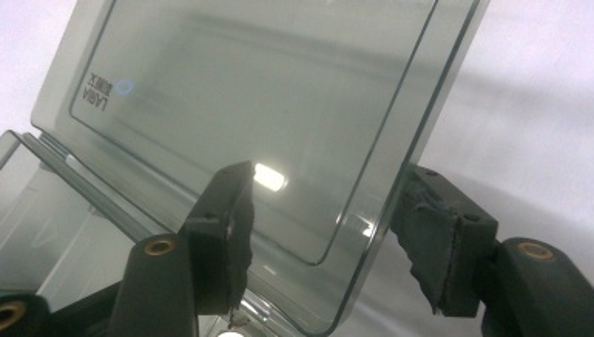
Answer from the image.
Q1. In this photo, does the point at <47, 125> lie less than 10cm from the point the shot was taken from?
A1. No

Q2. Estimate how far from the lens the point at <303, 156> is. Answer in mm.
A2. ~135mm

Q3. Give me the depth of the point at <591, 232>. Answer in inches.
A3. ~4.0in

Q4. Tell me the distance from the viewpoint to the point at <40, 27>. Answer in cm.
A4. ~30.1cm

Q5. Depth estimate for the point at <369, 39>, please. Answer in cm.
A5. ~14.6cm

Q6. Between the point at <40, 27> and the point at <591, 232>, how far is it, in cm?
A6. ~40.7cm

